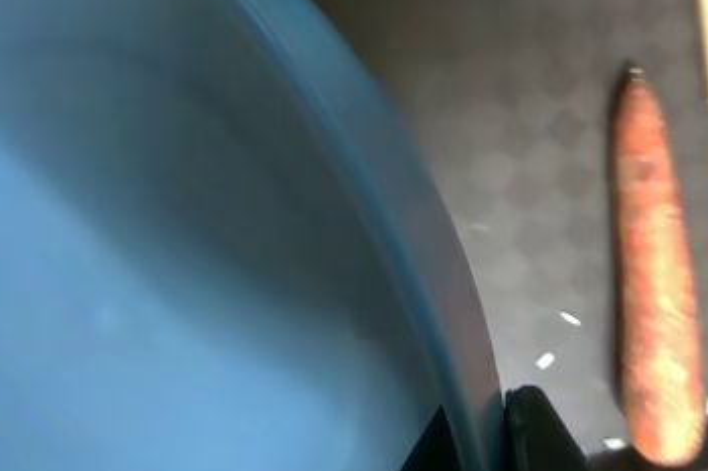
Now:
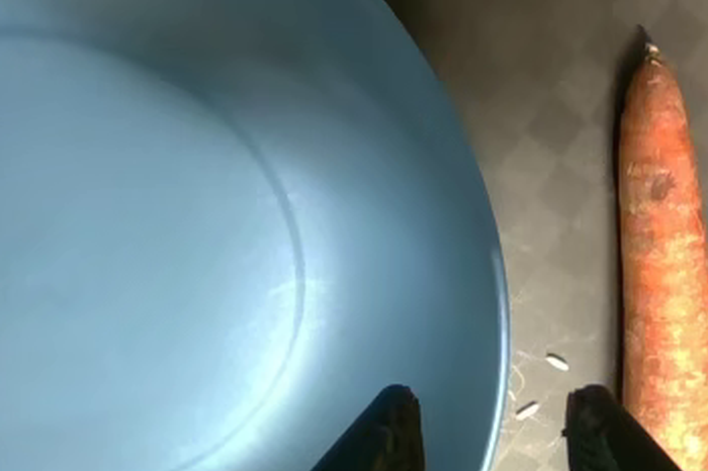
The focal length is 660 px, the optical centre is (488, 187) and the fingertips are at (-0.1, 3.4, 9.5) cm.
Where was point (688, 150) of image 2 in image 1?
[666, 144]
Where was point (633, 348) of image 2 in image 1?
[628, 298]
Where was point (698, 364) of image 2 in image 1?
[679, 307]
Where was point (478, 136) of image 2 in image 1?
[505, 136]
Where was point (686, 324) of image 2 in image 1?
[669, 275]
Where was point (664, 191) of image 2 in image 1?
[648, 173]
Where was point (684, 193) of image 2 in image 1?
[663, 174]
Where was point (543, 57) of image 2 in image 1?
[555, 78]
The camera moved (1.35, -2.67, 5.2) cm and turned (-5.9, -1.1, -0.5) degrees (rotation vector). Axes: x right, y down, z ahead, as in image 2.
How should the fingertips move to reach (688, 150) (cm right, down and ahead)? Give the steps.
Same point in image 1: (666, 144)
Lens distortion: small
With the camera's turn undone = (666, 144) rotated by (5.9, 1.1, 0.5) degrees = (683, 76)
Shift in y = 76 − 150 = -74 px
Pixels from centre = 76 − 187 = -111 px
Depth = (focal length × move down − pixels from centre × move ahead) ÷ shift = (660 × (-2.67) − (-111) × 5.2) ÷ (-74) = (-1762.2 − (-577.2)) ÷ (-74) = -1185 ÷ (-74) = 16.0 cm
Right of the camera = (x − centre x) × depth ÷ focal length = (688 − 488) × 16.0 ÷ 660 = 4.8 cm
Down from the camera = (y − centre y) × depth ÷ focal length = (150 − 187) × 16.0 ÷ 660 = -0.9 cm
Offset = (right, down, depth) − fingertips = (4.8, -0.9, 16.0) − (-0.1, 3.4, 9.5) = (4.9, -4.3, 6.5) cm
Would the fingertips close on that exact spot? no
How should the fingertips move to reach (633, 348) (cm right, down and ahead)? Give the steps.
Same point in image 1: (628, 298)
Lens distortion: small
With the camera's turn undone = (628, 298) rotated by (5.9, 1.1, 0.5) degrees = (639, 231)
Shift in y = 231 − 348 = -117 px
Pixels from centre = 231 − 187 = 44 px
Depth = (focal length × move down − pixels from centre × move ahead) ÷ shift = (660 × (-2.67) − 44 × 5.2) ÷ (-117) = (-1762.2 − 228.8) ÷ (-117) = -1991 ÷ (-117) = 17.0 cm
Right of the camera = (x − centre x) × depth ÷ focal length = (633 − 488) × 17.0 ÷ 660 = 3.7 cm
Down from the camera = (y − centre y) × depth ÷ focal length = (348 − 187) × 17.0 ÷ 660 = 4.1 cm
Offset = (right, down, depth) − fingertips = (3.7, 4.1, 17.0) − (-0.1, 3.4, 9.5) = (3.8, 0.7, 7.5) cm
Would the fingertips close on that exact spot? no
